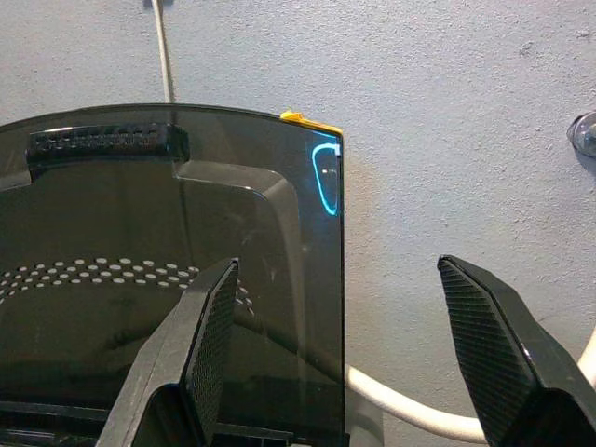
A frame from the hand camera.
Q1. What distance separates the point at (392,138) from the camera (mm)? Leave out the unit.
A1. 432

Q2. Between the point at (294,241) and the point at (15,268), which is at greater depth?
A2. point at (15,268)

Q3. Please give distance of the point at (557,245) from the point at (116,126). Answer in mm. Leave out the unit.
A3. 456

Q4. Find the depth of the point at (557,245). Answer in mm. Leave out the unit.
A4. 405

Q5. Depth-wise, the point at (562,20) or the point at (116,126): which comes first?
A5. point at (116,126)

